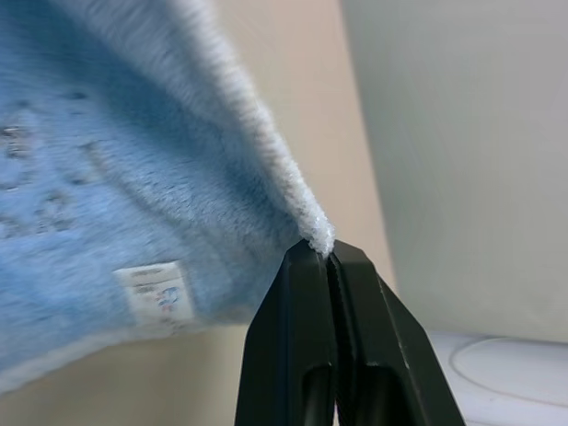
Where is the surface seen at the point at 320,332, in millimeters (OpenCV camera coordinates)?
(6, 21, 63)

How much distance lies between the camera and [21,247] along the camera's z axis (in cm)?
10.0

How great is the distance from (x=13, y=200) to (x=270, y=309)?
0.264ft

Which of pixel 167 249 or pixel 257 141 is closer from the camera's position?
pixel 257 141

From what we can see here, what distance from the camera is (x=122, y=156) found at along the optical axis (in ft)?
0.33

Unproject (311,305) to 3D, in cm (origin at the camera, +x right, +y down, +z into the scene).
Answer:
(0.5, 1.7, 6.8)

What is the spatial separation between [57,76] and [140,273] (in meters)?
0.06

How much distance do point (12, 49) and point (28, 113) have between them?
0.052 feet

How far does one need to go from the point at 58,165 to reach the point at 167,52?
0.166 feet

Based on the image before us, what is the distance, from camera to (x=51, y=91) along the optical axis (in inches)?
3.73

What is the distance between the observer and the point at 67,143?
3.90 inches

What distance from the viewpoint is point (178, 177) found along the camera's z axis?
10.1cm

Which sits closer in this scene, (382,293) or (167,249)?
(382,293)

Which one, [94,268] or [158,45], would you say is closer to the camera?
[158,45]

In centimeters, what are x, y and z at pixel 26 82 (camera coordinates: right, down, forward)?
(-6.7, -3.4, 9.3)

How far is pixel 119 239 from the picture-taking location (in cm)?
10.7

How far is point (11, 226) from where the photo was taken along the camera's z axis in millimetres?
99

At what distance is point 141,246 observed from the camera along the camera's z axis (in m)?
0.11

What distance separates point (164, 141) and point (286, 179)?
4.0cm

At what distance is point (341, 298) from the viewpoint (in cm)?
6.9

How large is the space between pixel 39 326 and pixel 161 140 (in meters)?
0.07
